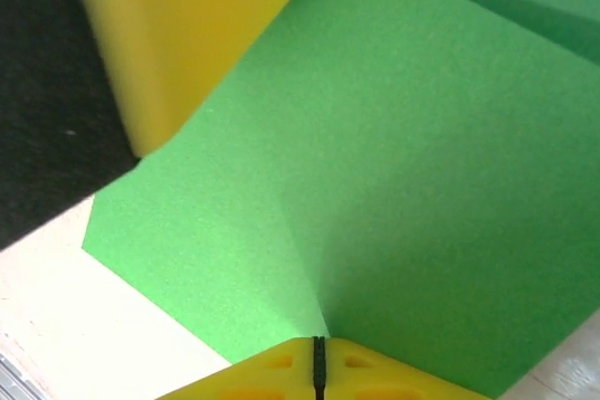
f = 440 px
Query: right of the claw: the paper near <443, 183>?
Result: Yep
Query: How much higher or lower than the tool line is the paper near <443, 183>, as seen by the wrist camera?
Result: 4.4 centimeters up
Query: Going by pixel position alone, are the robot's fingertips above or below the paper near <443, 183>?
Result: Below
